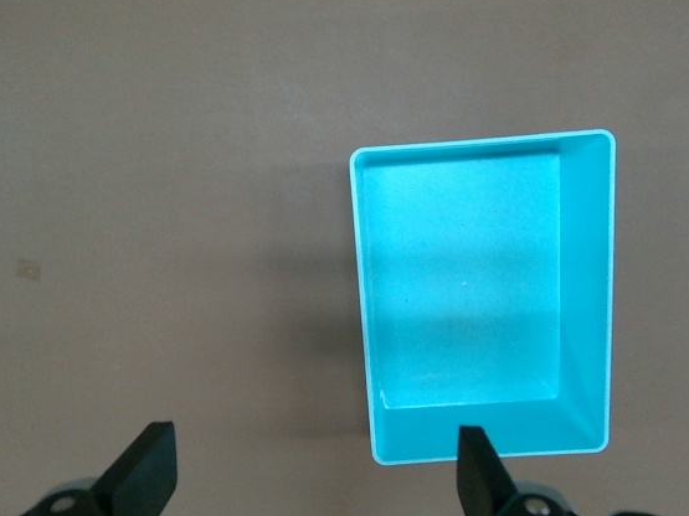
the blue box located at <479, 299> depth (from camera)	56 cm
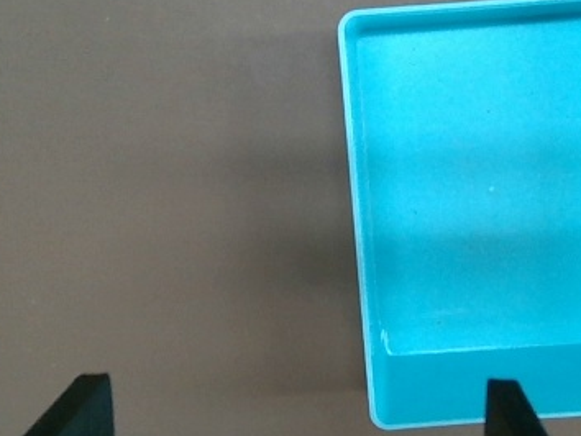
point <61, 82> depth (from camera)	56 cm
